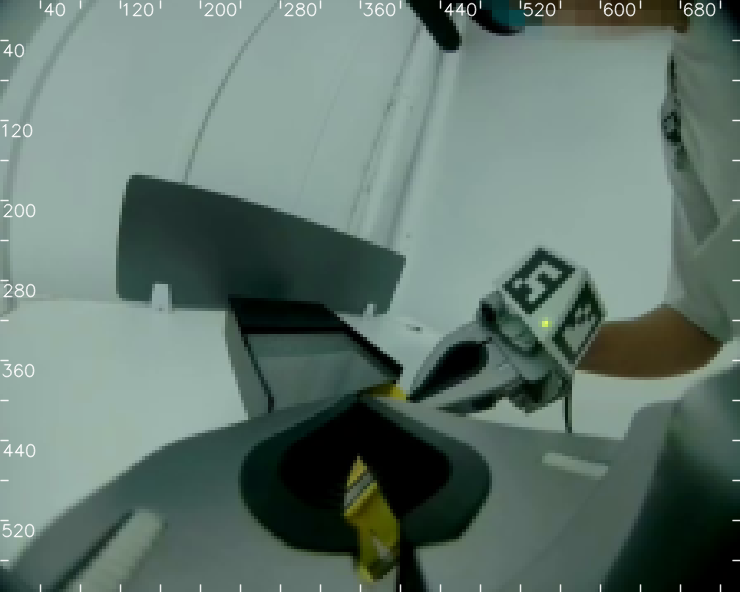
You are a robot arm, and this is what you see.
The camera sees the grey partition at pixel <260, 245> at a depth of 40.6 centimeters.
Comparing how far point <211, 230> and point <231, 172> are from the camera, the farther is point <231, 172>.
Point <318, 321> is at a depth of 35.5 centimeters.
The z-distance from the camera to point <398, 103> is 55.7 centimeters.
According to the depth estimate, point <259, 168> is 43.9 centimeters from the camera.
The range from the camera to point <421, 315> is 95.5 centimeters.
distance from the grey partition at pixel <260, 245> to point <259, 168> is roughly 22.7 centimeters
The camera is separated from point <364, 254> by 61.8 centimeters.
